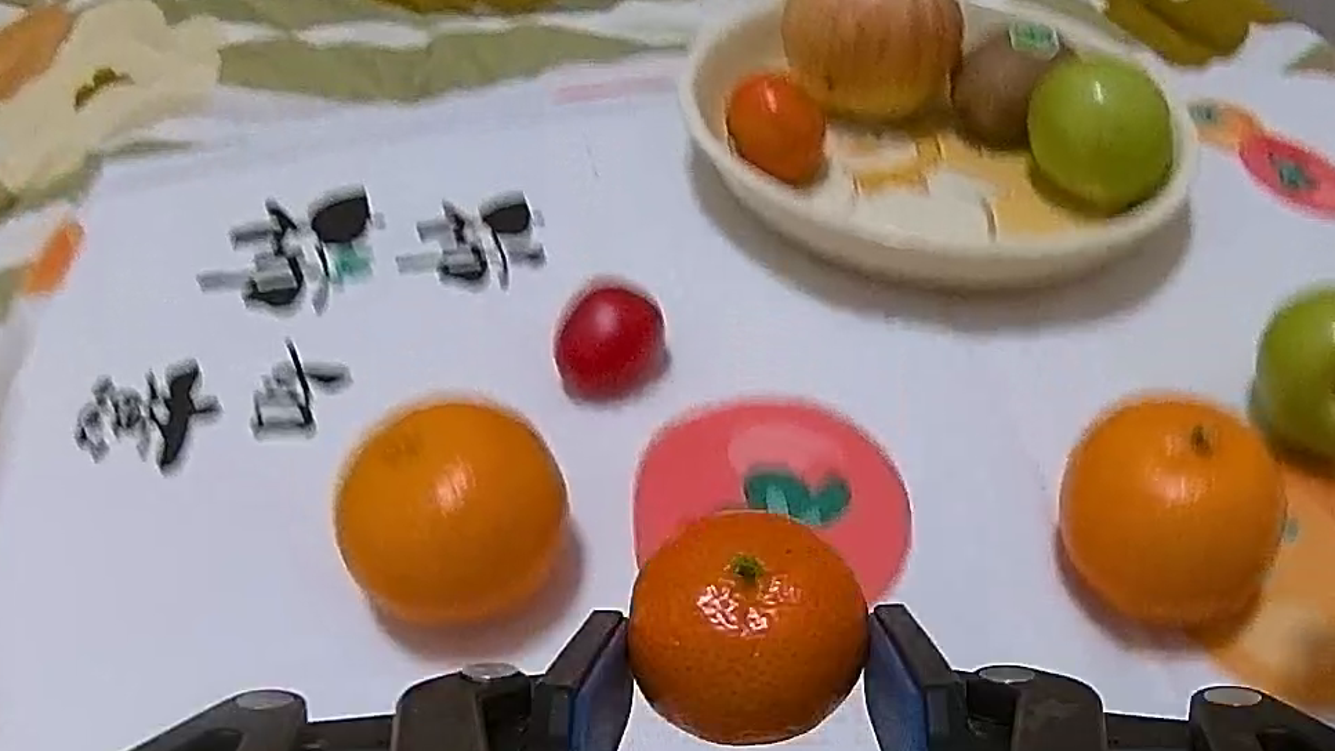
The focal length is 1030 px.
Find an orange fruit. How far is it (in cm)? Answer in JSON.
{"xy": [747, 616], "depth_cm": 13.5}
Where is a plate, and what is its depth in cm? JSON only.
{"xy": [922, 174], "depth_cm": 38.1}
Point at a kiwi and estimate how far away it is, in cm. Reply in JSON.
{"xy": [991, 87], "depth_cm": 37.7}
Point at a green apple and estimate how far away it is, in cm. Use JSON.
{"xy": [1330, 355], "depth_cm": 27.0}
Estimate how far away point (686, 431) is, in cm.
29.8
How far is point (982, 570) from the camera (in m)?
0.27
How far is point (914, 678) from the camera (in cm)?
11.5
